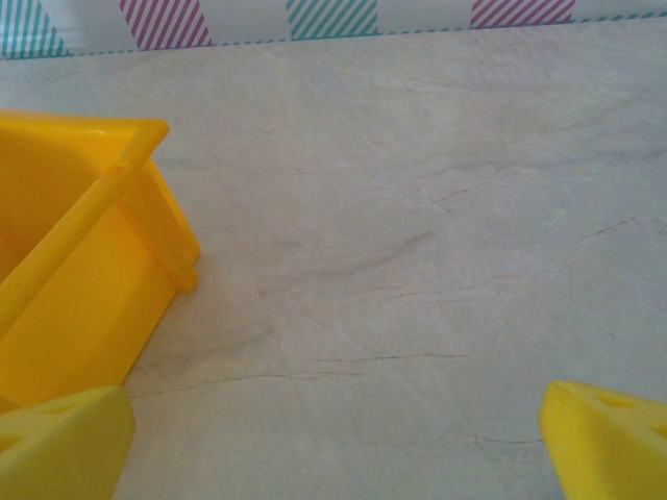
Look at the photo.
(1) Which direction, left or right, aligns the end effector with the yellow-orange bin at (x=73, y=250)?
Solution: Left
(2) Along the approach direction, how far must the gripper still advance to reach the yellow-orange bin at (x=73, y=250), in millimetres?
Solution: 54mm
